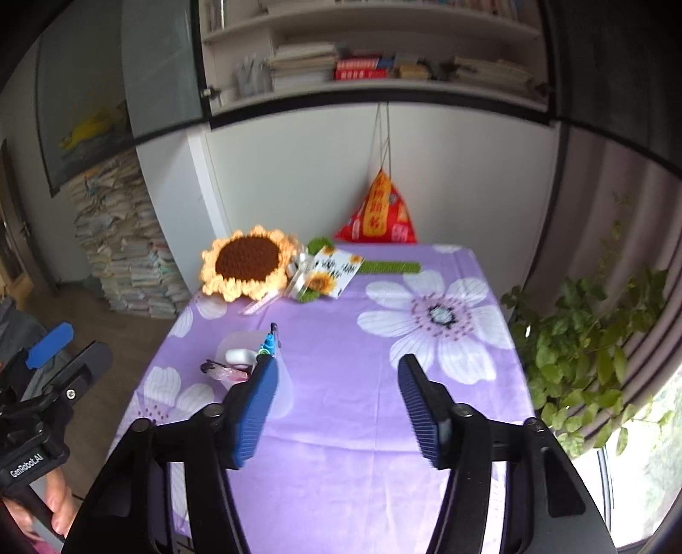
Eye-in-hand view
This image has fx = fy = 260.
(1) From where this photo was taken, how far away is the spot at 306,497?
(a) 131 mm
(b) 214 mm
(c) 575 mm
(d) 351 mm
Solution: b
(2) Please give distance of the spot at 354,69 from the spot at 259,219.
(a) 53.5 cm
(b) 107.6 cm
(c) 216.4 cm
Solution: a
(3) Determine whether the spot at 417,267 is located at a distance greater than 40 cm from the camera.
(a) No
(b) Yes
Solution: b
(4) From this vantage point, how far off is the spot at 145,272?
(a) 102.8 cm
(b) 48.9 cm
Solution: a
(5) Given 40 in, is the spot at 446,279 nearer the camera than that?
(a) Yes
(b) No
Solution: a
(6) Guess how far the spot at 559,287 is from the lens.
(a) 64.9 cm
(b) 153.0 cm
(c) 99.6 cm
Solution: a
